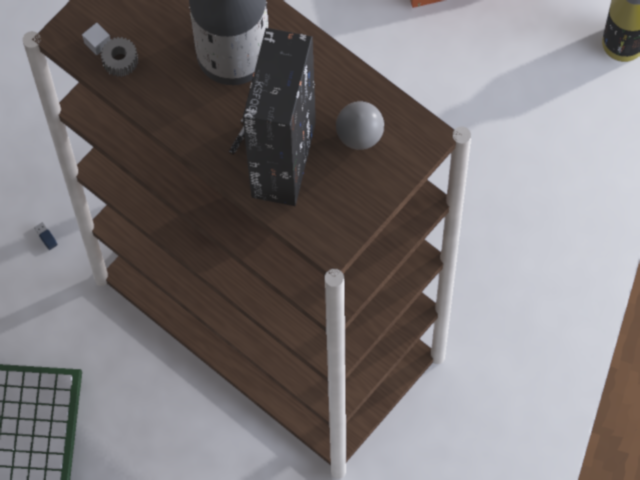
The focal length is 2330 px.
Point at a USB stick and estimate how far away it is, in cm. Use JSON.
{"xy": [46, 236], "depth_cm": 274.1}
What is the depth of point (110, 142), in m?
2.265
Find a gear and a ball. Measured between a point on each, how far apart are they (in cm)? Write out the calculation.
Gear: at (115, 50), depth ≈ 211.6 cm
Ball: at (359, 125), depth ≈ 205.2 cm
Difference across the image ≈ 23.2 cm
Depth difference = 211.6 − 205.2 = 6.4 cm
Straight-line distance = √(difference across the image² + depth difference²) = √(23.2² + 6.4²) = 24.1 cm
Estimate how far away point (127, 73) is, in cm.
211.5
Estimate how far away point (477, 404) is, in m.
2.670
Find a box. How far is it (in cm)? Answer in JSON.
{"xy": [280, 116], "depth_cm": 190.6}
